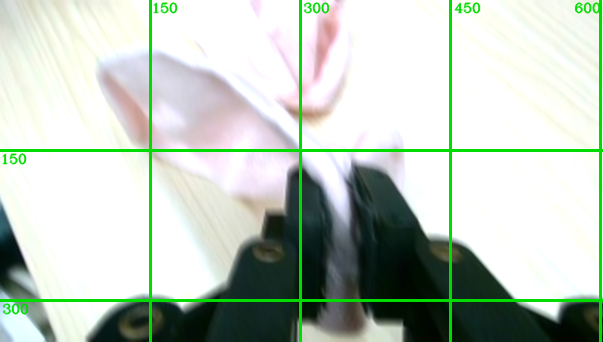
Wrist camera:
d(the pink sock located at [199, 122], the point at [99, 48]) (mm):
112
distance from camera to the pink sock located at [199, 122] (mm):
148
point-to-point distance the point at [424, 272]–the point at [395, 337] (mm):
101
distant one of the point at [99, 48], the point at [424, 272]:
point at [99, 48]
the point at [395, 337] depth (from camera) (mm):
152
